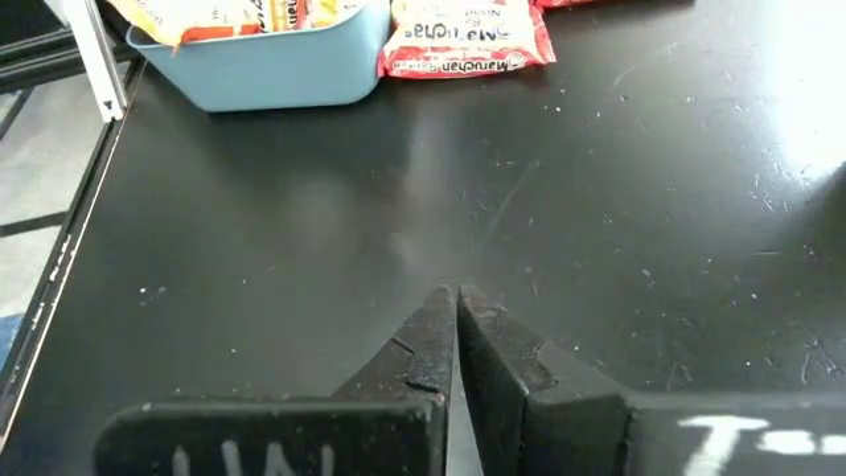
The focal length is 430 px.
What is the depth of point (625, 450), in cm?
3.6
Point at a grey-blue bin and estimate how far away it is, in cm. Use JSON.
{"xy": [300, 68], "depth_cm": 32.7}
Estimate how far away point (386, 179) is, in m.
0.313
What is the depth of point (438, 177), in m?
0.305
